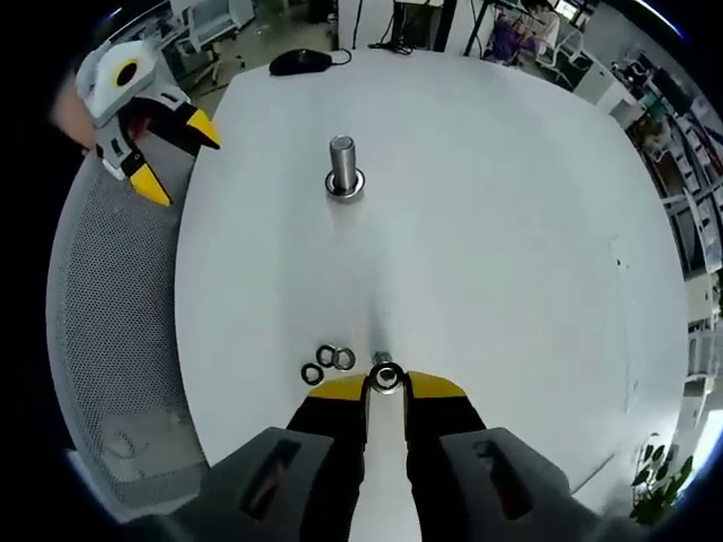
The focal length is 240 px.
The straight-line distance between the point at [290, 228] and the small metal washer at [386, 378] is 15.8 centimetres.
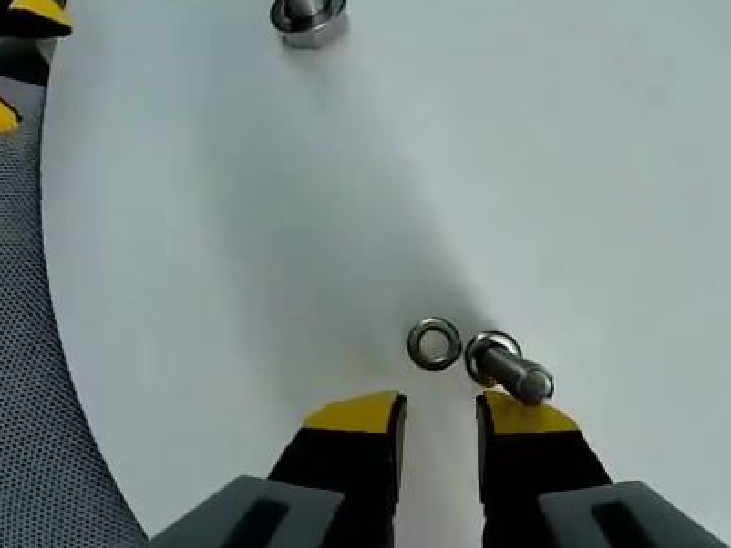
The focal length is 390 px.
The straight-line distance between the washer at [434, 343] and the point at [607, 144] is 11.5 centimetres.
